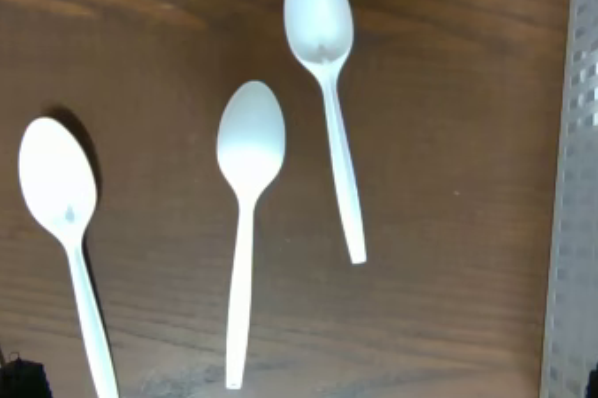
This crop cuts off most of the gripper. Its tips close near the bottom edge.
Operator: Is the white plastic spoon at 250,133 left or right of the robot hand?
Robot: left
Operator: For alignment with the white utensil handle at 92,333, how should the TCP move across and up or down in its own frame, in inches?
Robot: 4.6 in to the left, then 5.2 in down
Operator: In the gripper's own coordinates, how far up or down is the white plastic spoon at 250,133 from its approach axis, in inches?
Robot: 1.5 in down
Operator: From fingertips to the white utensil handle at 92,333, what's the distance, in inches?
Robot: around 9.8 in
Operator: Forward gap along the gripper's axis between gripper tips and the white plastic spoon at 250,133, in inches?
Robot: around 8.9 in
